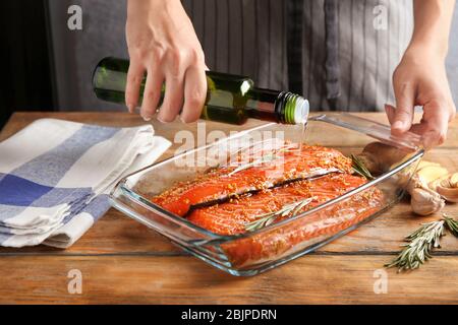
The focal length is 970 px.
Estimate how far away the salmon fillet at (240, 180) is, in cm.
113.1
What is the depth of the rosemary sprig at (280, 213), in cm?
104.8
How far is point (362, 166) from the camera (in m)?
1.186
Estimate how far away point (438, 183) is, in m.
1.204
